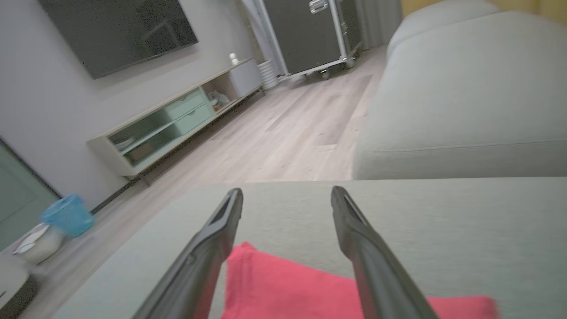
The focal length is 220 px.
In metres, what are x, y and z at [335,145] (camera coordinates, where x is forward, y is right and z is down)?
(1.204, 0.285, -0.174)

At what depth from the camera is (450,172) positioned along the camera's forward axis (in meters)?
0.38

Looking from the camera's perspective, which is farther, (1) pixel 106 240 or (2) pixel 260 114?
(2) pixel 260 114

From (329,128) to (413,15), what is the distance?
3.978ft

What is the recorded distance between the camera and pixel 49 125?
60.08 inches

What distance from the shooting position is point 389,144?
1.463 feet

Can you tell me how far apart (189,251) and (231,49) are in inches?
134.26

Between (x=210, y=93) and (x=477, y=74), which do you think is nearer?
(x=477, y=74)

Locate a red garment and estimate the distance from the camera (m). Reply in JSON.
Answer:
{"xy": [284, 288], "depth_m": 0.173}

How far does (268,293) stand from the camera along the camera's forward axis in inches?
7.08

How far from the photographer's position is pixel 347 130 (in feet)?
4.26

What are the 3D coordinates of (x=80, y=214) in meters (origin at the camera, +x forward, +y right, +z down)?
(1.553, -1.486, 0.276)

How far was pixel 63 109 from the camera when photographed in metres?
1.59

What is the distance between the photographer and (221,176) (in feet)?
4.71

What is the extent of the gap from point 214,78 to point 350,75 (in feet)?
4.64

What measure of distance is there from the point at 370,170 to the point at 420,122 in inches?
5.32

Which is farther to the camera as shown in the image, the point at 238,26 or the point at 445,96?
the point at 238,26

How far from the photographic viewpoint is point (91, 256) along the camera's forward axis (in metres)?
1.24
